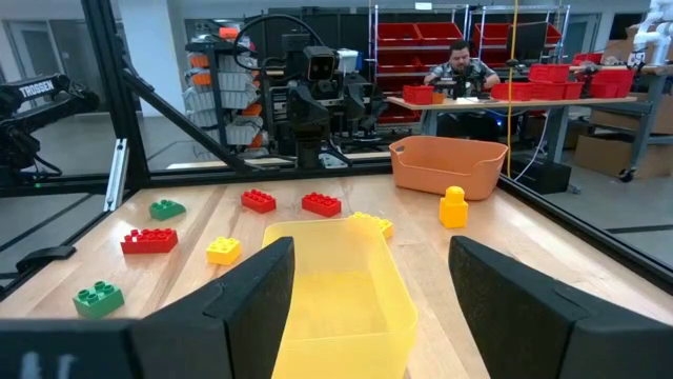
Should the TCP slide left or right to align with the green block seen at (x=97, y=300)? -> Left.
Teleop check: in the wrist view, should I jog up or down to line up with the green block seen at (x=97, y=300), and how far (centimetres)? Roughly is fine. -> 16 centimetres down.
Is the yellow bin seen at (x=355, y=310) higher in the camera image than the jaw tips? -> No.
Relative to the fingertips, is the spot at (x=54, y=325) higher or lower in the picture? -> Lower.
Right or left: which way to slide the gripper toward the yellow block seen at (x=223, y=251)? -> Left.
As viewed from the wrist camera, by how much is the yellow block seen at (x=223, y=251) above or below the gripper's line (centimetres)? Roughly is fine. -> 16 centimetres down.
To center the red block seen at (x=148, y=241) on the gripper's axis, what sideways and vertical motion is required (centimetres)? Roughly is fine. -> 26 centimetres left, 16 centimetres down.
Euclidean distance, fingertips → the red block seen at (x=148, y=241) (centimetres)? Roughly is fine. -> 43 centimetres.
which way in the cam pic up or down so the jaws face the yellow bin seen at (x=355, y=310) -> Down.
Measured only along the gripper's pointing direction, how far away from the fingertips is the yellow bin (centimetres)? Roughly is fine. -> 18 centimetres.
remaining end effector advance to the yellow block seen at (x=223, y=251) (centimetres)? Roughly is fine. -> 27 centimetres.
